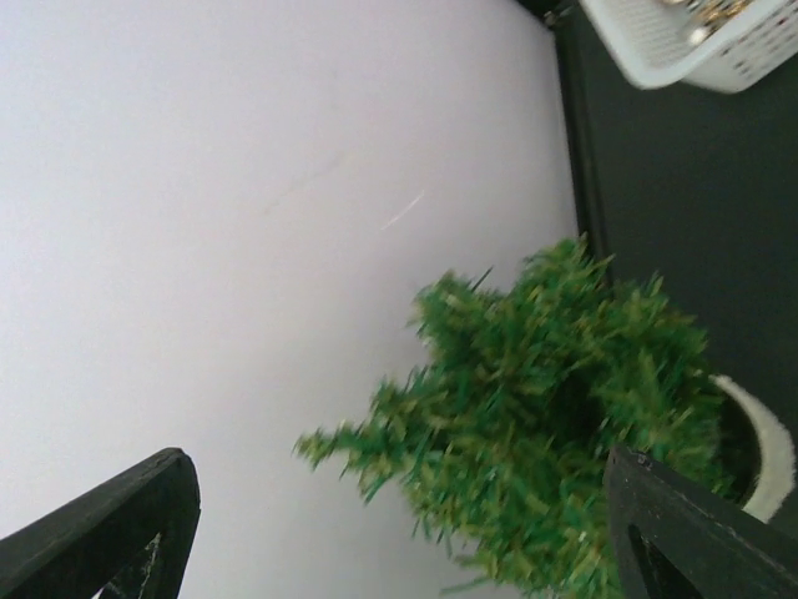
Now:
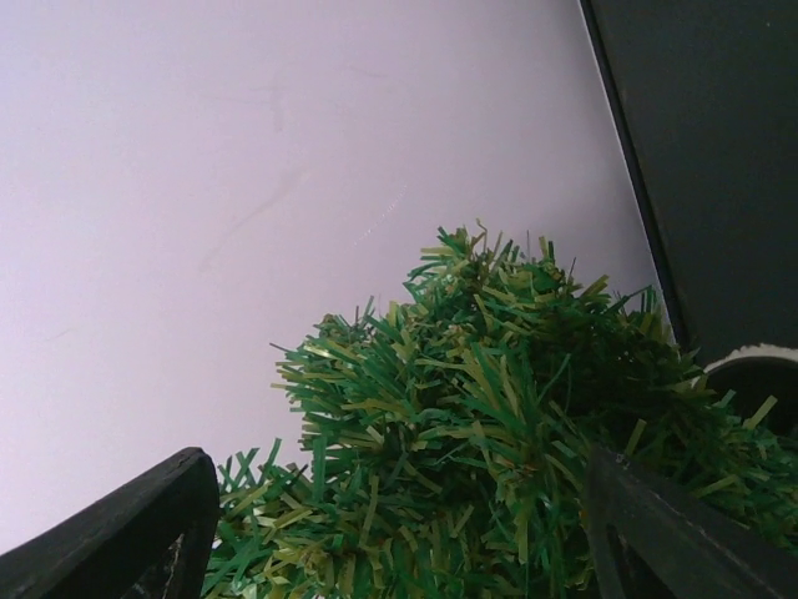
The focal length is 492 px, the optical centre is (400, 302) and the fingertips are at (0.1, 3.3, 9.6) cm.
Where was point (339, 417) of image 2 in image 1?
[461, 354]
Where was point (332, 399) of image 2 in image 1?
[455, 341]
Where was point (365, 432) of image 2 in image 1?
[475, 370]
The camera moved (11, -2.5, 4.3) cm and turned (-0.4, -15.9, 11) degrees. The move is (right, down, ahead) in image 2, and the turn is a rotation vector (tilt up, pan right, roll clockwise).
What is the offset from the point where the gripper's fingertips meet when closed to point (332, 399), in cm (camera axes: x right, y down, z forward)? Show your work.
Same point in image 1: (455, 341)
Lens distortion: small
Corrected for the turn = (455, 341) rotated by (0.4, 15.9, -11) degrees = (607, 315)
Disparity in x = 607 - 332 = 275 px
Pixels from centre = 607 - 400 = 207 px
Depth = (focal length × move right - pixels from centre × move ahead) / disparity = (492 × 11 - 207 × 4.3) / 275 = (5412 - 890.1) / 275 = 4521.9 / 275 = 16.4 cm
Right of the camera = (x - centre x) × depth / focal length = (332 - 400) × 16.4 / 492 = -2.3 cm
Down from the camera = (y - centre y) × depth / focal length = (399 - 302) × 16.4 / 492 = 3.2 cm
Offset = (right, down, depth) - fingertips = (-2.3, 3.2, 16.4) - (0.1, 3.3, 9.6) = (-2.4, -0.1, 6.8) cm
Would the fingertips close on that exact spot? no
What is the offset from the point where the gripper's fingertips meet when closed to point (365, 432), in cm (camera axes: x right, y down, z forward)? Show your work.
Same point in image 1: (475, 370)
Lens distortion: small
Corrected for the turn = (475, 370) rotated by (0.4, 15.9, -11) degrees = (637, 342)
Disparity in x = 637 - 365 = 272 px
Pixels from centre = 637 - 400 = 237 px
Depth = (focal length × move right - pixels from centre × move ahead) / disparity = (492 × 11 - 237 × 4.3) / 272 = (5412 - 1019.1) / 272 = 4392.9 / 272 = 16.2 cm
Right of the camera = (x - centre x) × depth / focal length = (365 - 400) × 16.2 / 492 = -1.2 cm
Down from the camera = (y - centre y) × depth / focal length = (432 - 302) × 16.2 / 492 = 4.3 cm
Offset = (right, down, depth) - fingertips = (-1.2, 4.3, 16.2) - (0.1, 3.3, 9.6) = (-1.3, 1.0, 6.6) cm
Would the fingertips close on that exact spot? no
